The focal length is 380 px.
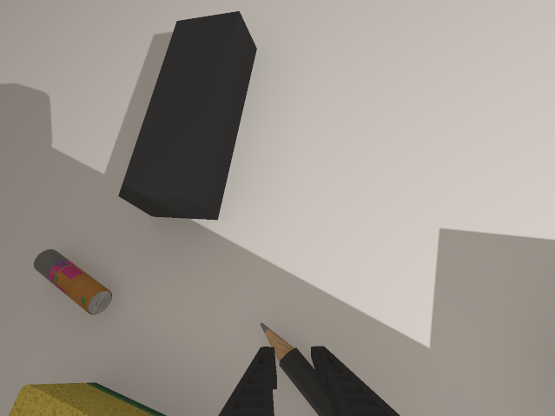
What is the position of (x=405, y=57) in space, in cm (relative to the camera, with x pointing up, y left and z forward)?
(8.0, -6.8, 20.3)

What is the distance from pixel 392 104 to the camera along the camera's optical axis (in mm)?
194

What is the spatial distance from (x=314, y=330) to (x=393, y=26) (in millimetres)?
170

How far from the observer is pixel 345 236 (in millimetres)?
175

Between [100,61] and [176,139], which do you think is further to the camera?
[100,61]

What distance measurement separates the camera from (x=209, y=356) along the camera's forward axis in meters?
0.173

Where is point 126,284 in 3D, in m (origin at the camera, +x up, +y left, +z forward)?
(-0.041, 0.081, 0.202)

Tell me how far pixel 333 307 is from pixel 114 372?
0.112 meters

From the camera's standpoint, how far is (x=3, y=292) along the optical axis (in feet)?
0.743

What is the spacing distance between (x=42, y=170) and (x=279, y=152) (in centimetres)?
17.0

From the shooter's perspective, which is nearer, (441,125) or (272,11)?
(441,125)

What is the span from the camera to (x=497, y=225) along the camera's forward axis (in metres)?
0.157

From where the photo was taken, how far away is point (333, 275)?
0.169 m

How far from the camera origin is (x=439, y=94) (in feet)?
0.616

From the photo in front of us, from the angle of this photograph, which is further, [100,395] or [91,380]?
[91,380]

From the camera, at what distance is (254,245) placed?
0.187 metres

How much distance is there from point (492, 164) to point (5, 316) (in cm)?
27.0
